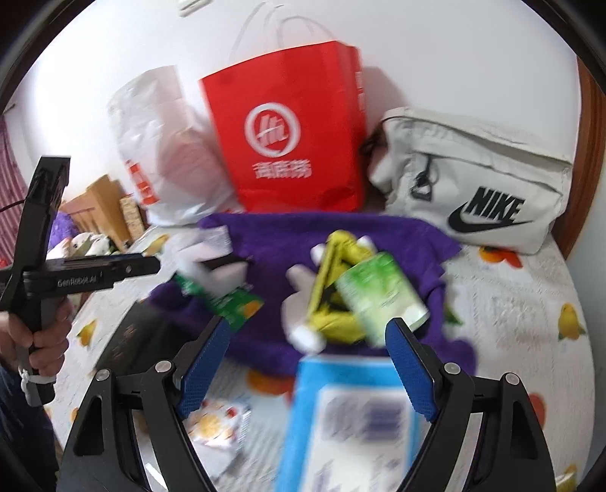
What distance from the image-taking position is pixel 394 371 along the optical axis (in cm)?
14.2

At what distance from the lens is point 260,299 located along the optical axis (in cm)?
27.8

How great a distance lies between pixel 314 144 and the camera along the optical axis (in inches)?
11.68

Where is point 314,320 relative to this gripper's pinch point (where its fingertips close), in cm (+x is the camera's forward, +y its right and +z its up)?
(7.0, 0.5, -1.9)

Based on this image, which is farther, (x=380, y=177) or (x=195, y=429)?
(x=380, y=177)

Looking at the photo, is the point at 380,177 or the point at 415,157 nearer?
the point at 415,157

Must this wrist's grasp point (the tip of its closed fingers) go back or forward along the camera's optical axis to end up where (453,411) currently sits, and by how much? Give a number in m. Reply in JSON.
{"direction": "back", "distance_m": 0.081}

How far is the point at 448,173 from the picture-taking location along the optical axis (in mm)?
248

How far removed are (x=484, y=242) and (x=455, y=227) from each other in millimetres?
58

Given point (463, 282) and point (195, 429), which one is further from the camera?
point (463, 282)

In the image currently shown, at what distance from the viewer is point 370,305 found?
188 mm

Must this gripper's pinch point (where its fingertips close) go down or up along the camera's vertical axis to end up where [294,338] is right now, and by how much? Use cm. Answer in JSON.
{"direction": "down", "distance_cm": 3.5}

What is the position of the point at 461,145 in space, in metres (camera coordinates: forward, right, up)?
(0.225, 0.196, 0.143)

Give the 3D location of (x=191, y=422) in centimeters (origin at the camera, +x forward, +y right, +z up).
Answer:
(17.4, -12.1, -17.2)

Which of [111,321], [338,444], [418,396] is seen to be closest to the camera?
[418,396]

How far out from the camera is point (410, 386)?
0.077 metres

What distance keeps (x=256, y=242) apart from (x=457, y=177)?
308mm

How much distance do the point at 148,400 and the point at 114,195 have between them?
1032mm

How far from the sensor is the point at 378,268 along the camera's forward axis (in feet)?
0.671

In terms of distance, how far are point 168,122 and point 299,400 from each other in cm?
42.8

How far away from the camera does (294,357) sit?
18.6 cm

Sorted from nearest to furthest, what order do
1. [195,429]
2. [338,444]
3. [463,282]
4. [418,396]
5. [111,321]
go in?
[418,396] → [338,444] → [195,429] → [463,282] → [111,321]

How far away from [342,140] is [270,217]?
15.8 centimetres

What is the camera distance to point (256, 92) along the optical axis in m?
0.263

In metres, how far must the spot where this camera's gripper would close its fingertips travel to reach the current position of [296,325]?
0.086

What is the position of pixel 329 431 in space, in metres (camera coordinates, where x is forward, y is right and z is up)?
(0.119, 0.014, -0.112)

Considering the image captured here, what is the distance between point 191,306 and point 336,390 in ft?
0.737
